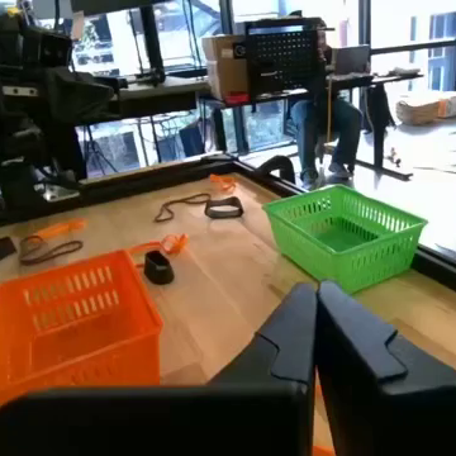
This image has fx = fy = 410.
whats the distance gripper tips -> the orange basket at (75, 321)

0.346 m.

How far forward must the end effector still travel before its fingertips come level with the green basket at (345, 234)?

0.371 m.

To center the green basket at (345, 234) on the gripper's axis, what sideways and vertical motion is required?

Right: 0.069 m, down: 0.128 m.

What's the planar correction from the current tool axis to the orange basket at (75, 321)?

Left: 0.201 m, down: 0.159 m.

